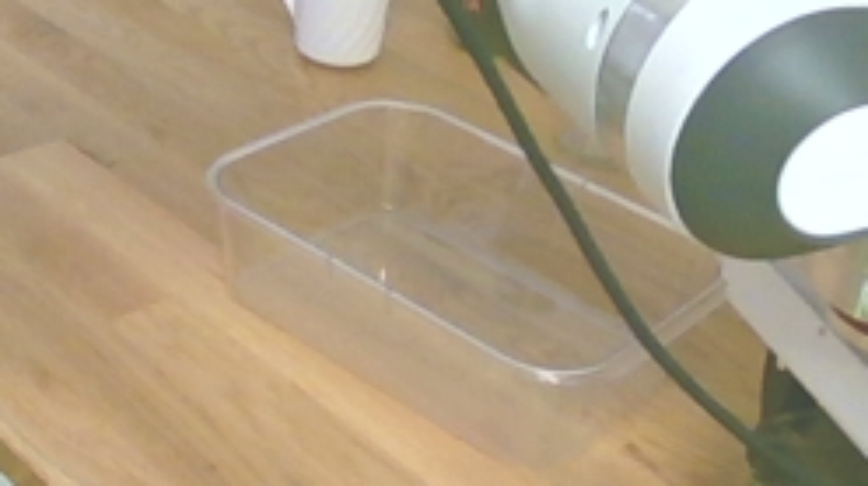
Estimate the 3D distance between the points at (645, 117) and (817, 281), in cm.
13.8
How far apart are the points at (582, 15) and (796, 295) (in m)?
0.19
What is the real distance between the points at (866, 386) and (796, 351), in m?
0.05
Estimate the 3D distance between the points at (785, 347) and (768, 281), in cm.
3.0
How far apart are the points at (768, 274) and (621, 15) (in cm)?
20.6
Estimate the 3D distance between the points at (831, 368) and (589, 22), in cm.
20.5
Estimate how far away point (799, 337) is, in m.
0.57
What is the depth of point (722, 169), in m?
0.39
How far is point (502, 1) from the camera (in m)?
0.47
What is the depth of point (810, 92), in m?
0.38
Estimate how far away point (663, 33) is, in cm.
40.1
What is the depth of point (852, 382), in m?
0.55
